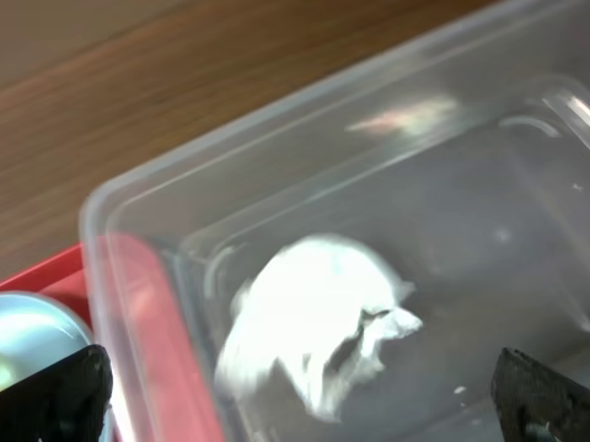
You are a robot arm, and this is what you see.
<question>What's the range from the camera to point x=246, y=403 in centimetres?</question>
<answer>24.0 cm</answer>
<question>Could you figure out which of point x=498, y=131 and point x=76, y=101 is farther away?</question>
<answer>point x=76, y=101</answer>
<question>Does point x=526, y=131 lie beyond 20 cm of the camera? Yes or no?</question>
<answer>yes</answer>
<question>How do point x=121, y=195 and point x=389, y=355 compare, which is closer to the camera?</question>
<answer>point x=121, y=195</answer>
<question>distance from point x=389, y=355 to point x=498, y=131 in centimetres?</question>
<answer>17.9 cm</answer>
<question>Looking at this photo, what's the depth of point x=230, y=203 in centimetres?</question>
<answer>25.4 cm</answer>
